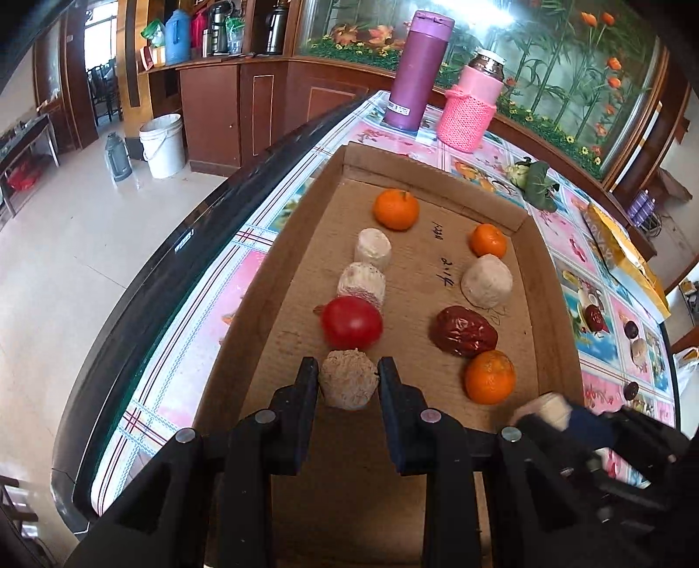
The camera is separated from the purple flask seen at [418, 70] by 11.3 inches.
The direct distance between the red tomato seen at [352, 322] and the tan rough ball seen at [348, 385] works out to 1.2 inches.
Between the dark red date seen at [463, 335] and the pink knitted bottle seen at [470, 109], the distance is 14.3 inches.
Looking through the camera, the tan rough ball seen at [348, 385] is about 4.4 inches away.
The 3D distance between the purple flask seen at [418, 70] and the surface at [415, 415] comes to 17.1 inches.
